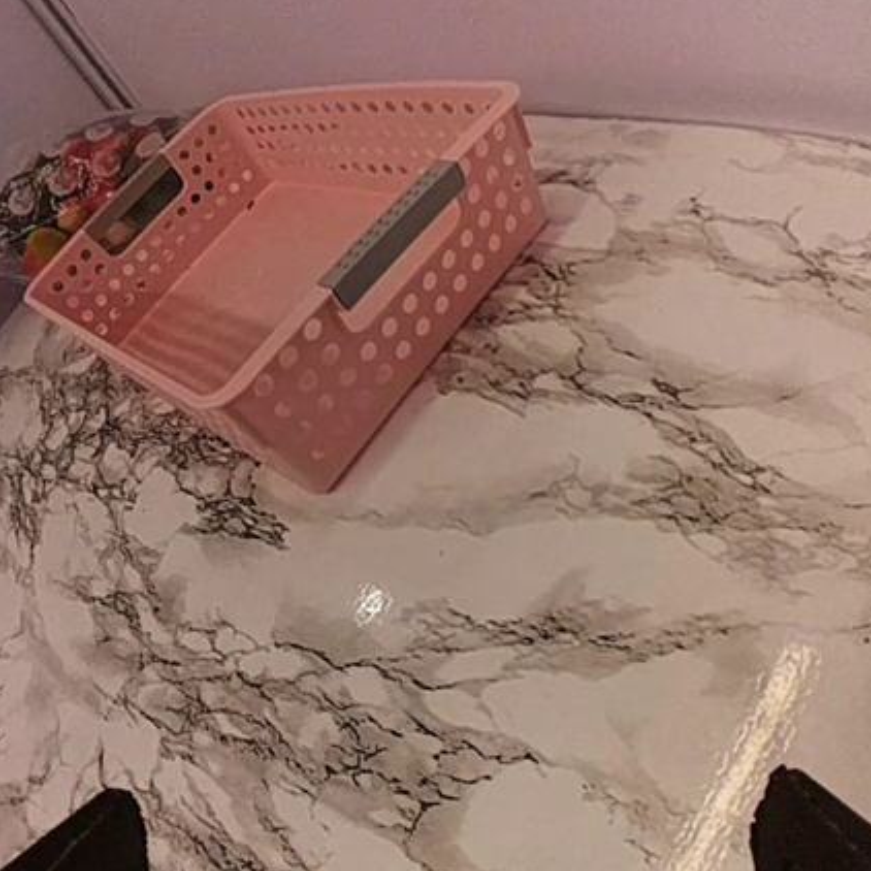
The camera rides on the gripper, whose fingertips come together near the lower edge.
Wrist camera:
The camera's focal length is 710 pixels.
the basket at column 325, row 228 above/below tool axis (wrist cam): up by 0.038 m
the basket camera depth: 0.447 m
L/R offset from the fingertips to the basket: left by 0.074 m
